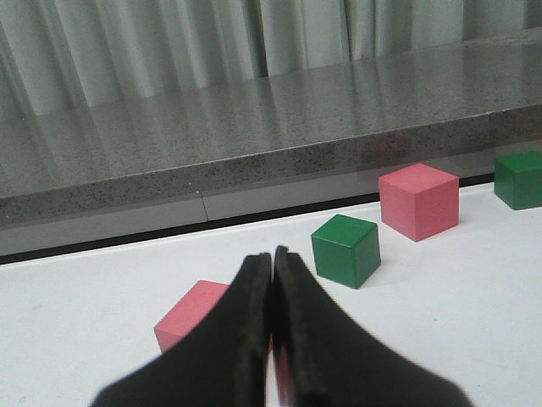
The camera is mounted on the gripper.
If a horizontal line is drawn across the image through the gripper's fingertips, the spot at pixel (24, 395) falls below it.
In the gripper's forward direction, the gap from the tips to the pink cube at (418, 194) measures 31 centimeters.
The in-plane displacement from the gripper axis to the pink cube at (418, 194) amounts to 16 centimeters to the right and 9 centimeters down.
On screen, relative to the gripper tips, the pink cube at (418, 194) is higher.
